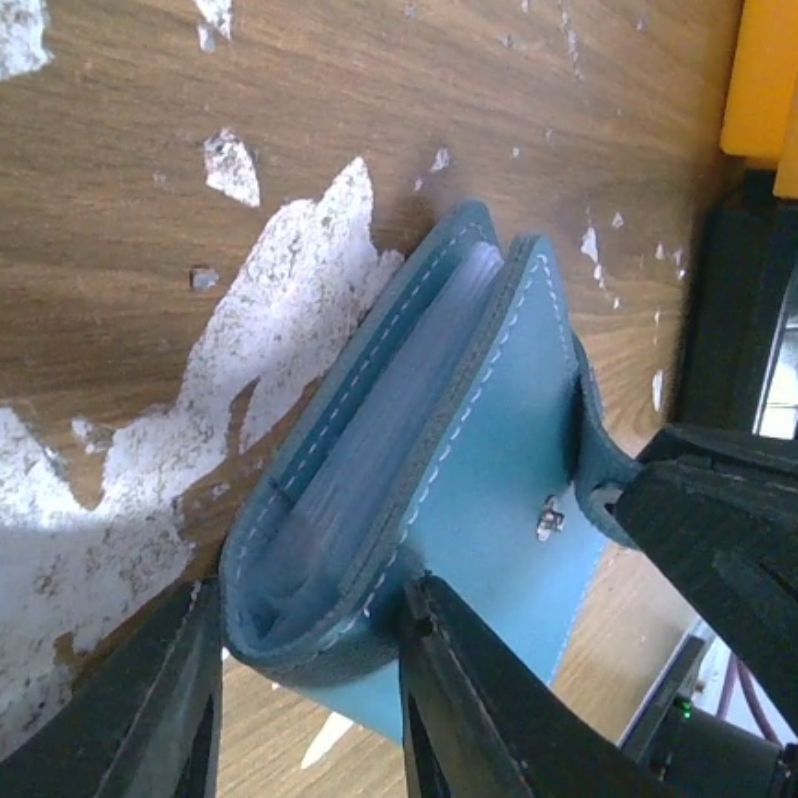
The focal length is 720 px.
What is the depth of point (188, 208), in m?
0.081
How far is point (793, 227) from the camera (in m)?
0.232
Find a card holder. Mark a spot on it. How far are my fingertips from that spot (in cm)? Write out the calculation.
Where the fingertips would meet: pixel (310, 623), depth ≈ 9.5 cm
Card holder: pixel (464, 355), depth ≈ 9.7 cm
Ahead = object depth − fingertip depth = 9.7 − 9.5 = 0.2 cm
Right of the fingertips ≈ 2.1 cm
Down from the fingertips ≈ -3.5 cm
Total distance = √(ahead² + right² + down²) = √(0.2² + 2.1² + (-3.5)²) = 4.1 cm
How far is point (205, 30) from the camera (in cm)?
7.7
